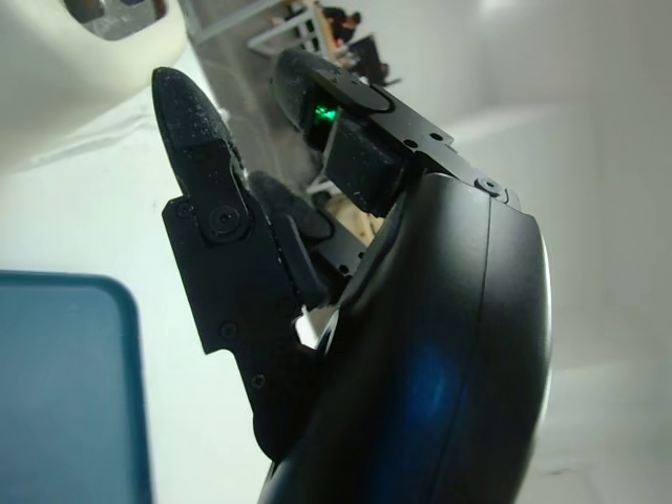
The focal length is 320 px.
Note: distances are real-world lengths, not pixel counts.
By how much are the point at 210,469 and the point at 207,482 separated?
0.011 m

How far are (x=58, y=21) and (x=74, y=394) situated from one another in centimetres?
22.9

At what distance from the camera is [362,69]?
10.855 feet

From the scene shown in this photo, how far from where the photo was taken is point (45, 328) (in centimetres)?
20.9

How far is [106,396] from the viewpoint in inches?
9.41

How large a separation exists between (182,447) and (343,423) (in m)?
0.323

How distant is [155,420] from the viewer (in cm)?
27.6

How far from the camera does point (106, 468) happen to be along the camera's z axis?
0.227m

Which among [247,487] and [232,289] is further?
[247,487]

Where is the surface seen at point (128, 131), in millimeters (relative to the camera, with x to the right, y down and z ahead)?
(-201, -118, 322)

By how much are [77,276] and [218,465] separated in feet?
0.806

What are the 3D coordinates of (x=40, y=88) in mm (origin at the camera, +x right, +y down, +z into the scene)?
(-99, -55, 107)

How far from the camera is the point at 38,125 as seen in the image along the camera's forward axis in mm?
122

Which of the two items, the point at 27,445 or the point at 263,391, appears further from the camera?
the point at 27,445

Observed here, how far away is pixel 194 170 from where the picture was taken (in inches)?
3.08

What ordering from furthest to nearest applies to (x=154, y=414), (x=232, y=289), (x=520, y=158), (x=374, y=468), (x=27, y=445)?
(x=520, y=158) → (x=154, y=414) → (x=27, y=445) → (x=232, y=289) → (x=374, y=468)

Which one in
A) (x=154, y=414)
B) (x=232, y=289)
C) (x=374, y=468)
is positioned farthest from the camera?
(x=154, y=414)

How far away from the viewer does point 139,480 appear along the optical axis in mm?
248

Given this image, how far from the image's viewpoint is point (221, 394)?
0.362 metres

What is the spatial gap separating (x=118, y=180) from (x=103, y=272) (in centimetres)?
9.3

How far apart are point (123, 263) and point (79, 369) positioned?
9.4cm

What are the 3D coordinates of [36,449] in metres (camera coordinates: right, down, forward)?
(-0.178, 0.126, 0.187)
